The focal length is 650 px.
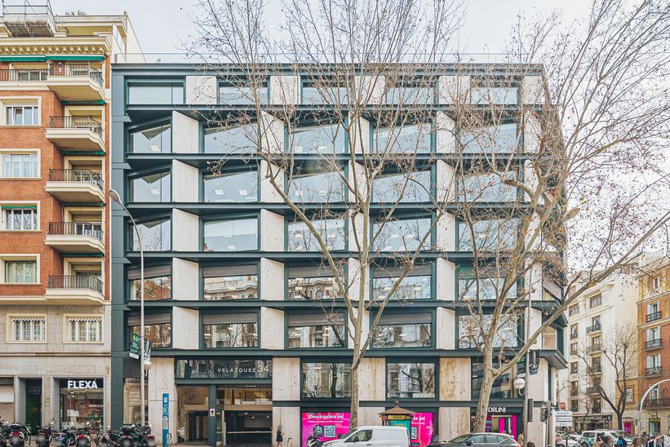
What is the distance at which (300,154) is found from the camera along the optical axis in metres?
35.6

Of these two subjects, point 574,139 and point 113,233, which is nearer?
point 574,139

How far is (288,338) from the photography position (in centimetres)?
3516

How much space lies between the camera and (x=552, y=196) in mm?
24810

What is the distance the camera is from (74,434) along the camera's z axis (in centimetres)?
2837

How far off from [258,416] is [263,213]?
1119 cm

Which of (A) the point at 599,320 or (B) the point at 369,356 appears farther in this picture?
(A) the point at 599,320

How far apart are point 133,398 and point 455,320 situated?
17.9 metres

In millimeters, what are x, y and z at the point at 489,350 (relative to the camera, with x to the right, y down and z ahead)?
(6037, 4970, 25518)

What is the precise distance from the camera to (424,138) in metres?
35.6

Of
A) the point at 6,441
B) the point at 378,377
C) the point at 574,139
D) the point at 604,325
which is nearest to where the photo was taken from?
the point at 574,139

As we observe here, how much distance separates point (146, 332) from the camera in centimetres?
3498

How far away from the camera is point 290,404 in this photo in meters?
34.3

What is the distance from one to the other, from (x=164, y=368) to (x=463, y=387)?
52.1 feet

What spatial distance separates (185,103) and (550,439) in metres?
28.0

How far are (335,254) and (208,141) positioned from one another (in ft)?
31.1

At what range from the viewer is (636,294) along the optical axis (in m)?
68.4

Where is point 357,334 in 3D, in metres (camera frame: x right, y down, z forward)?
(0.88, 4.44, 26.14)

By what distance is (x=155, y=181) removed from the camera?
36229 mm

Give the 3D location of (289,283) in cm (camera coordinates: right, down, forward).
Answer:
(-251, 330, 3575)

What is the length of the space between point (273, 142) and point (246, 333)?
10459 millimetres

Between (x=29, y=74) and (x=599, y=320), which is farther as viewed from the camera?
(x=599, y=320)

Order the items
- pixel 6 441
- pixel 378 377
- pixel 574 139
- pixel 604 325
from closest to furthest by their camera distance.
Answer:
pixel 574 139, pixel 6 441, pixel 378 377, pixel 604 325
